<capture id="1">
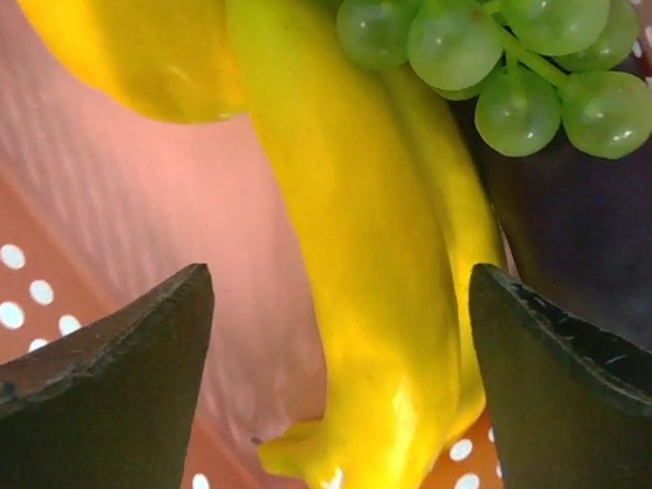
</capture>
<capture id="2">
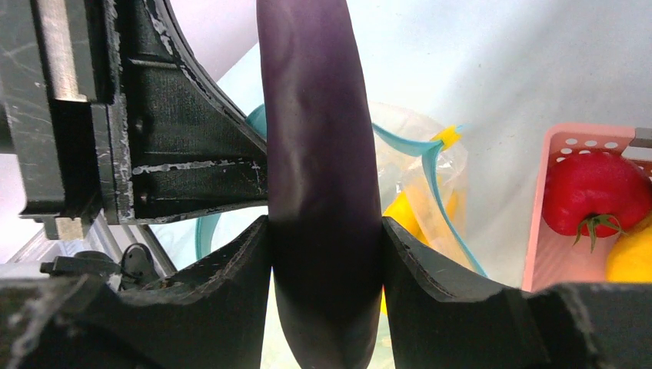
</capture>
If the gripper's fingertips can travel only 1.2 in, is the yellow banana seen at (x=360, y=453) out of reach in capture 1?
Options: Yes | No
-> Yes
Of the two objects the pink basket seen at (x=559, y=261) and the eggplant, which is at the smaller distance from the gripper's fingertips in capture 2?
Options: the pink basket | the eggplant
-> the eggplant
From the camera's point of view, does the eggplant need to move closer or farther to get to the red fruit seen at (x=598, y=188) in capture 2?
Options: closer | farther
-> farther
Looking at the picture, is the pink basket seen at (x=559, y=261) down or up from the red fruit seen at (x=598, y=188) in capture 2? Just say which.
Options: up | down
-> down
